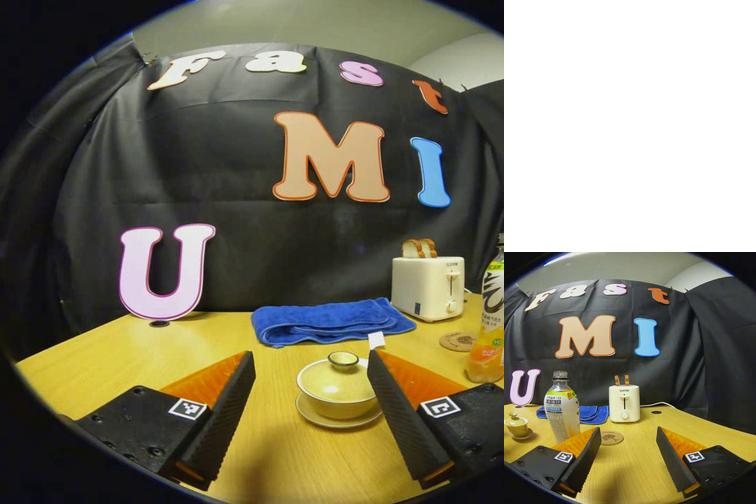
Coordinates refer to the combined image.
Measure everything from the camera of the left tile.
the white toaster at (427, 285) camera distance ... 38 cm
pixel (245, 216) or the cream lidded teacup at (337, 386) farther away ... Pixel (245, 216)
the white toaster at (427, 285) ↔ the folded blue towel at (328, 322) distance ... 25 cm
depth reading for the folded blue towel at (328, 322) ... 42 cm
